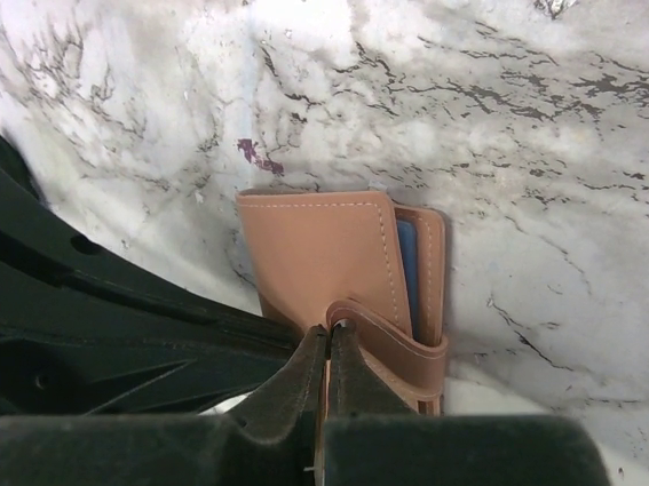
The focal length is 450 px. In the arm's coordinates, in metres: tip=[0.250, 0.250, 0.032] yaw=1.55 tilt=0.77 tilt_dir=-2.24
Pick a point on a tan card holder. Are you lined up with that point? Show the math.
Tan card holder: pixel (324, 248)
Where the gripper would land, going straight down: (373, 310)
Gap right in the image ≈ -0.008 m
Gap up in the image ≈ 0.028 m
Image right, in the arm's axes = (cos(yaw), sin(yaw)) = (cos(1.55), sin(1.55)) = (0.021, 1.000)
Image up, in the arm's axes = (-sin(yaw), cos(yaw)) = (-1.000, 0.021)
Move = gap right × image right + gap up × image up = -0.008 × (0.021, 1.000) + 0.028 × (-1.000, 0.021) = (-0.028, -0.007) m
Goal = tip + move = (0.250, 0.250) + (-0.028, -0.007) = (0.222, 0.243) m
Length of the move = √((-0.028)² + (-0.007)²) = 0.029 m
Lined up (within 0.02 m)? 0.029 ≥ 0.02, so no
